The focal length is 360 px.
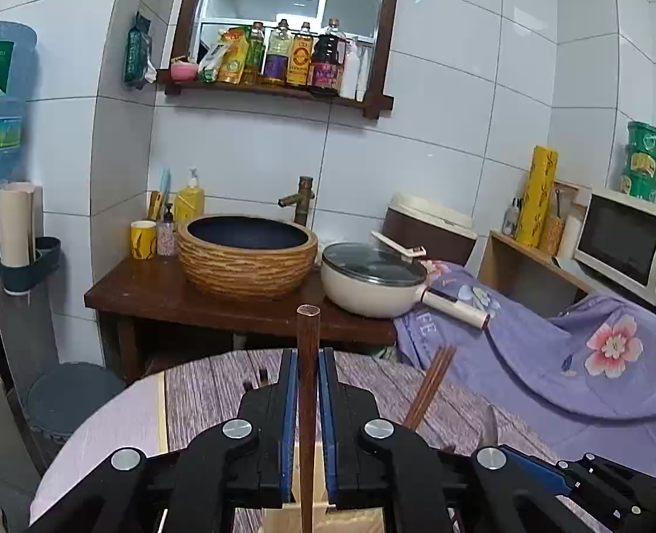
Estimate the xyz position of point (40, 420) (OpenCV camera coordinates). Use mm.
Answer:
(-698, 383, 620)

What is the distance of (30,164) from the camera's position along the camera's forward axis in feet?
2.225

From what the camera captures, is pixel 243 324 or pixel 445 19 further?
pixel 445 19

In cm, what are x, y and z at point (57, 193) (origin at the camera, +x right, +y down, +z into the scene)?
(-68.3, -18.7, 71.9)

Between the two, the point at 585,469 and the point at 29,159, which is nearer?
the point at 585,469

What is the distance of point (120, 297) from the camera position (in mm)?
782

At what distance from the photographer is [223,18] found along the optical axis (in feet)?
3.192

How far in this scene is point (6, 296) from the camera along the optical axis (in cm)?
59.1

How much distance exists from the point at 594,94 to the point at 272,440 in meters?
1.457

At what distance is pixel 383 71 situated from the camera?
1.061m

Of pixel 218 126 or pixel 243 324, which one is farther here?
pixel 218 126

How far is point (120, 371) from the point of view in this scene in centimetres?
96.8

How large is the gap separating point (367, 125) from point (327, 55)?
286 millimetres

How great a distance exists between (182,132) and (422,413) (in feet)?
3.672

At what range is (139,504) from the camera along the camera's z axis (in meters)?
0.054

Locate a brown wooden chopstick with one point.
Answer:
(307,436)

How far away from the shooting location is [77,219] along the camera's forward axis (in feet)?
2.463

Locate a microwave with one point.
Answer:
(648, 246)

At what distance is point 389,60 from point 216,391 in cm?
111.7

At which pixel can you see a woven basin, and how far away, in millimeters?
(248, 252), 808 millimeters

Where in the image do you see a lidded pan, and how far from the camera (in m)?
(372,279), 0.845 m
